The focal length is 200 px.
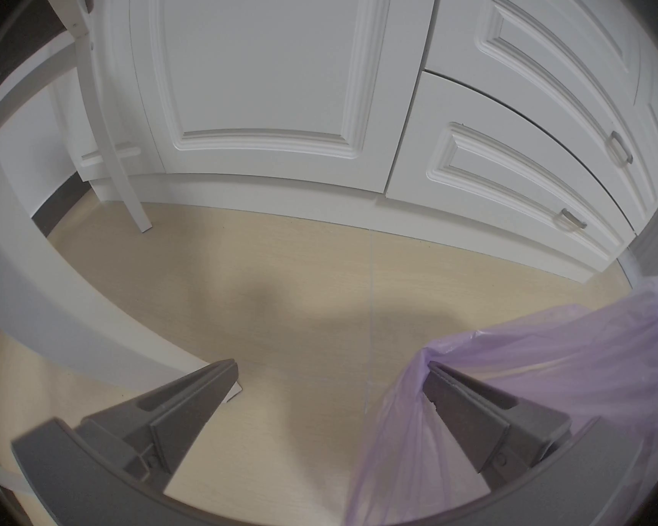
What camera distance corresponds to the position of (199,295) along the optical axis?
0.822 feet

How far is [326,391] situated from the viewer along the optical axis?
0.20m

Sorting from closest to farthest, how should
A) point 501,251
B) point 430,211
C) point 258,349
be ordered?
point 258,349 < point 430,211 < point 501,251

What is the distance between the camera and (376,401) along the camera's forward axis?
193 mm

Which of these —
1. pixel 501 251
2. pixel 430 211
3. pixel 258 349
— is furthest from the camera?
pixel 501 251

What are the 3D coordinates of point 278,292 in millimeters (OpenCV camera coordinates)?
(-71, 42, 269)

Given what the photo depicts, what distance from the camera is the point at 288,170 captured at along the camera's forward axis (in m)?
0.28

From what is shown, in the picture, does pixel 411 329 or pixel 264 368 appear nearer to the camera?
pixel 264 368

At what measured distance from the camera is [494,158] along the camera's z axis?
209mm

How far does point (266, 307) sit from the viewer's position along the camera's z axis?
0.25 m

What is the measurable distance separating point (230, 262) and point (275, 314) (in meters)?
0.12

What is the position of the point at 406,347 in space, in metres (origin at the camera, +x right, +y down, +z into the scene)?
(0.101, 0.110, 0.237)

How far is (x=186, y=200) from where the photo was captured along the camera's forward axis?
0.36m

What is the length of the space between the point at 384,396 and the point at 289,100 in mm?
375

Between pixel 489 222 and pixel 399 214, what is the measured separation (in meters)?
0.17

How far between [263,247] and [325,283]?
122mm

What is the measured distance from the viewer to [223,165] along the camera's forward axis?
0.28m

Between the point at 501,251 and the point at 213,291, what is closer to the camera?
the point at 213,291

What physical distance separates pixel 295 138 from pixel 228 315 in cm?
25.7

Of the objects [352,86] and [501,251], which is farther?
[501,251]

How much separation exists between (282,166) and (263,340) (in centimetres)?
24.7

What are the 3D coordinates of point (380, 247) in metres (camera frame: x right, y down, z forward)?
(0.092, -0.028, 0.344)

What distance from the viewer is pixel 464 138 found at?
0.666 feet
